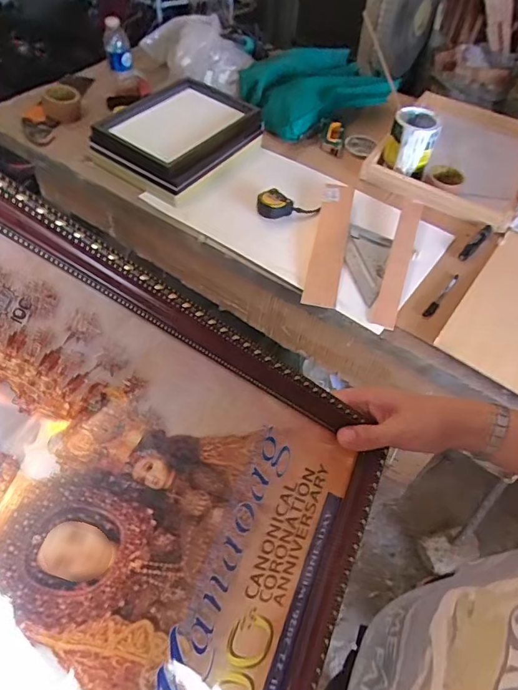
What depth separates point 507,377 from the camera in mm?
811

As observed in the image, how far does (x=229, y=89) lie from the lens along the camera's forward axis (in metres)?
1.282

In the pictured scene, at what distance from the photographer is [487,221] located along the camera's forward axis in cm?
104.7

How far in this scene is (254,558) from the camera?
1.197ft

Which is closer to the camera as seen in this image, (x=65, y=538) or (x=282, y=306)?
(x=65, y=538)

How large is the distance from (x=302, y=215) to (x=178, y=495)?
0.815m

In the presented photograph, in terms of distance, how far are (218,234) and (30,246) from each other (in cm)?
72.3

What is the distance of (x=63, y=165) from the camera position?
1118 millimetres

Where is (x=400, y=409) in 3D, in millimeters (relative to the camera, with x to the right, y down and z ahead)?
(128, 58, 418)

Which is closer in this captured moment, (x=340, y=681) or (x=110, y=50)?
(x=340, y=681)

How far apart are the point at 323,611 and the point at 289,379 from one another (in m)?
0.205

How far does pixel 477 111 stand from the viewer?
1286 millimetres

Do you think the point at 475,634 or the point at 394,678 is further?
the point at 394,678

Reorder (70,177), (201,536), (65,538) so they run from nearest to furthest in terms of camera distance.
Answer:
(65,538) → (201,536) → (70,177)

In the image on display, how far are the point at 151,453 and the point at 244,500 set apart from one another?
0.090m

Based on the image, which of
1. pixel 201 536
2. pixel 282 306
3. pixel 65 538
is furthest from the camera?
pixel 282 306

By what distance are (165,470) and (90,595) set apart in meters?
0.085

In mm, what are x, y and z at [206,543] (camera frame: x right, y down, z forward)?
(-38, 144, 338)

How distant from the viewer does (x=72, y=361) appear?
279 millimetres

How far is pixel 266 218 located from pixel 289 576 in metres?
0.776

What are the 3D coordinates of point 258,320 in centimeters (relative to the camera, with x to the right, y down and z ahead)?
(-0.2, -5.7, 107.4)

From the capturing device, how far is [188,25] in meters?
1.205

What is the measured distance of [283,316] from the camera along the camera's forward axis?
1000 millimetres
